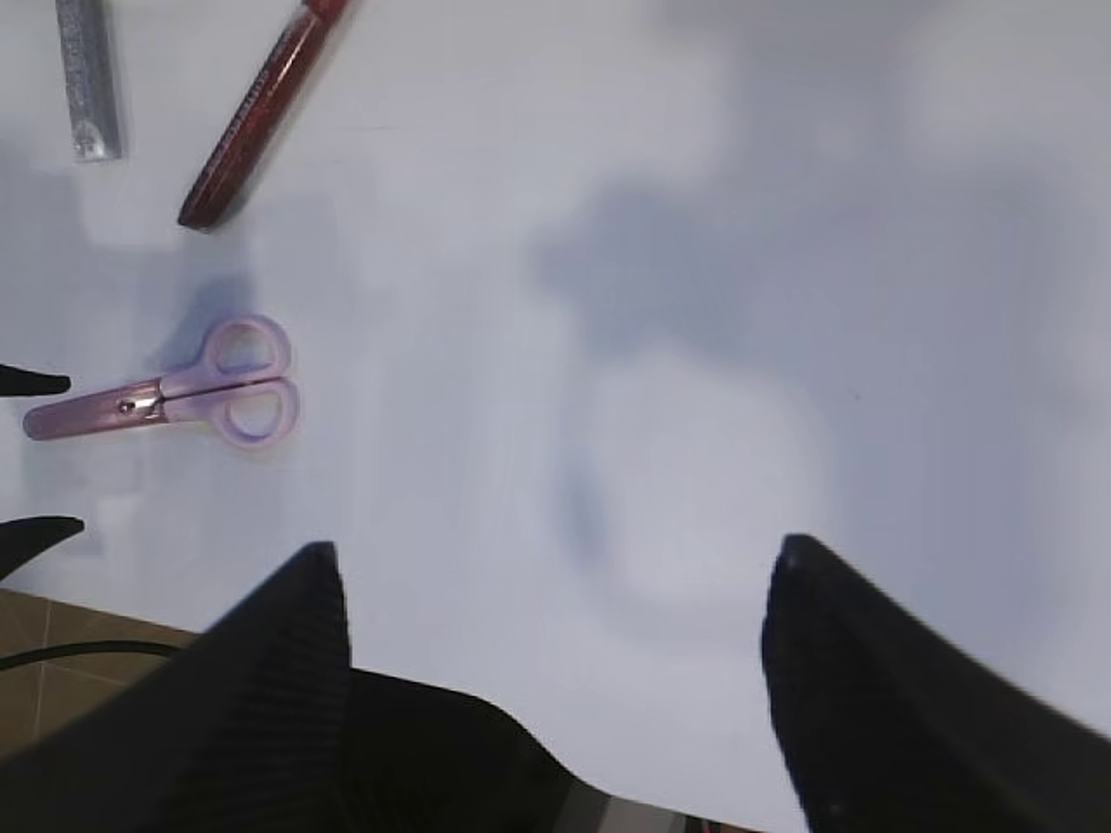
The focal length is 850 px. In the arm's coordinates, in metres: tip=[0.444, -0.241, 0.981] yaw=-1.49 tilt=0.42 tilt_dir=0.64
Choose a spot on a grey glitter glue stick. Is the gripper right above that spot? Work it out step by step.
Grey glitter glue stick: pixel (87, 78)
Spot straight below the gripper: (662, 413)
Error right in the picture ≈ -0.233 m
Error up in the picture ≈ 0.132 m
Picture right, in the arm's axes = (cos(yaw), sin(yaw)) = (cos(-1.49), sin(-1.49)) = (0.081, -0.997)
Picture up, in the arm's axes = (-sin(yaw), cos(yaw)) = (0.997, 0.081)
Move = error right × picture right + error up × picture up = -0.233 × (0.081, -0.997) + 0.132 × (0.997, 0.081) = (0.113, 0.243) m
New position = tip + move = (0.444, -0.241) + (0.113, 0.243) = (0.557, 0.002) m
Length of the move = √(0.113² + 0.243²) = 0.268 m
Lined up (within 0.02 m)? 0.268 ≥ 0.02, so no
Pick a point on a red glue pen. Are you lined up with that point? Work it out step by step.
Red glue pen: pixel (262, 113)
Spot straight below the gripper: (662, 413)
Error right in the picture ≈ -0.154 m
Error up in the picture ≈ 0.114 m
Picture right, in the arm's axes = (cos(yaw), sin(yaw)) = (cos(-1.49), sin(-1.49)) = (0.081, -0.997)
Picture up, in the arm's axes = (-sin(yaw), cos(yaw)) = (0.997, 0.081)
Move = error right × picture right + error up × picture up = -0.154 × (0.081, -0.997) + 0.114 × (0.997, 0.081) = (0.101, 0.163) m
New position = tip + move = (0.444, -0.241) + (0.101, 0.163) = (0.545, -0.078) m
Length of the move = √(0.101² + 0.163²) = 0.192 m
Lined up (within 0.02 m)? 0.192 ≥ 0.02, so no
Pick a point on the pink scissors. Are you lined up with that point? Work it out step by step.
Pink scissors: pixel (165, 396)
Spot straight below the gripper: (662, 413)
Error right in the picture ≈ -0.201 m
Error up in the picture ≈ 0.003 m
Picture right, in the arm's axes = (cos(yaw), sin(yaw)) = (cos(-1.49), sin(-1.49)) = (0.081, -0.997)
Picture up, in the arm's axes = (-sin(yaw), cos(yaw)) = (0.997, 0.081)
Move = error right × picture right + error up × picture up = -0.201 × (0.081, -0.997) + 0.003 × (0.997, 0.081) = (-0.013, 0.201) m
New position = tip + move = (0.444, -0.241) + (-0.013, 0.201) = (0.431, -0.040) m
Length of the move = √((-0.013)² + 0.201²) = 0.201 m
Lined up (within 0.02 m)? 0.201 ≥ 0.02, so no
